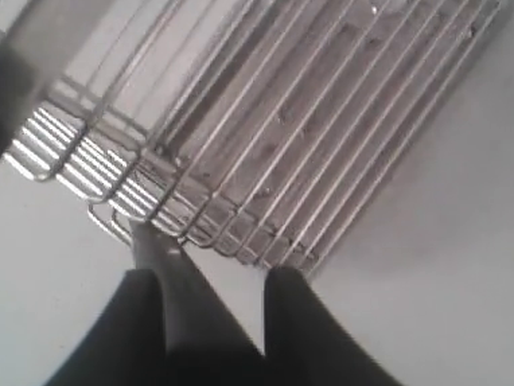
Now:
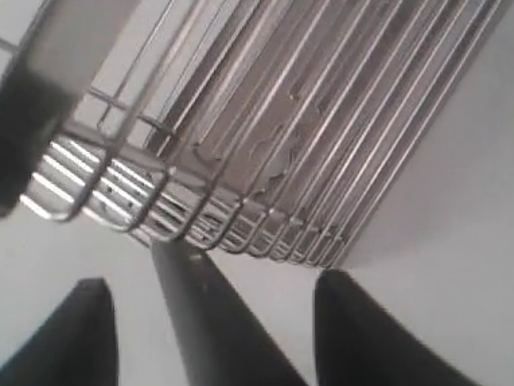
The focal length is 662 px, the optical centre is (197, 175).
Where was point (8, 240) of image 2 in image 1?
[16, 215]
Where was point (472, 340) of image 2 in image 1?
[451, 367]
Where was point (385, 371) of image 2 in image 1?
on the gripper
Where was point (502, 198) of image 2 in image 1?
[495, 236]
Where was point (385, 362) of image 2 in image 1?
on the gripper
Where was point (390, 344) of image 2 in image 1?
on the gripper
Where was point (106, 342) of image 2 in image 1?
on the gripper
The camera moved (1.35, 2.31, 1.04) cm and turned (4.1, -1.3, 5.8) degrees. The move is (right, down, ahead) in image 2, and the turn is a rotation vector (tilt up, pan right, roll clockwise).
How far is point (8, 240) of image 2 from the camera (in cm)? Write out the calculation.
Same point in image 1: (16, 215)
Lens distortion: small
Without the rotation = (16, 215) rotated by (-4.1, 1.3, -5.8) degrees = (38, 280)
Disparity in y = 280 - 240 = 40 px
Pixels from centre = 280 - 175 = 105 px
Depth = (focal length × move down - pixels from centre × move ahead) / disparity = (662 × 2.31 - 105 × 1.04) / 40 = (1529.22 - 109.2) / 40 = 1420.02 / 40 = 35.5 cm
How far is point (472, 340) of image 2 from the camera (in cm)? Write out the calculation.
Same point in image 1: (451, 367)
Lens distortion: small
Without the rotation = (451, 367) rotated by (-4.1, 1.3, -5.8) degrees = (496, 393)
Disparity in y = 393 - 340 = 53 px
Pixels from centre = 393 - 175 = 218 px
Depth = (focal length × move down - pixels from centre × move ahead) / disparity = (662 × 2.31 - 218 × 1.04) / 53 = (1529.22 - 226.72) / 53 = 1302.5 / 53 = 24.6 cm
